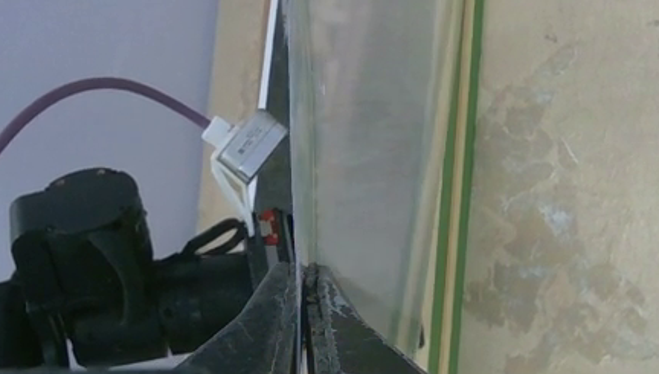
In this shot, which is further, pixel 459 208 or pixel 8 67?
pixel 8 67

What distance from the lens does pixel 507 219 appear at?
400 millimetres

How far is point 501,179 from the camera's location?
15.98 inches

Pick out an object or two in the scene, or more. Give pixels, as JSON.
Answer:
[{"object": "bowed clear sheet", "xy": [371, 95]}]

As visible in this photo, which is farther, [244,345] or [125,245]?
[125,245]

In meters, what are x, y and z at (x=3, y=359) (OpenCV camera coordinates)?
(-0.173, 0.092, 0.349)

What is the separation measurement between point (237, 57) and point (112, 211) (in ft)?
1.56

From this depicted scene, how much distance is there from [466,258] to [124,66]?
1.816ft

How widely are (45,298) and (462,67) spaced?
29.1 cm

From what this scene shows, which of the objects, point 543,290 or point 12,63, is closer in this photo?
point 543,290

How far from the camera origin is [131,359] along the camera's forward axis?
1.260 feet

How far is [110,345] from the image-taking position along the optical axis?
375 millimetres

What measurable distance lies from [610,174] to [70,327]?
0.30m

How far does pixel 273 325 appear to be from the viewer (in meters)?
0.10

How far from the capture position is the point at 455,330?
1.402 feet

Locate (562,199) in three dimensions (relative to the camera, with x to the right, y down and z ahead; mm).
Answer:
(127, 6, 366)

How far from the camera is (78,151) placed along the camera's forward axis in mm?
792

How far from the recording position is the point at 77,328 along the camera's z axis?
36.9 centimetres
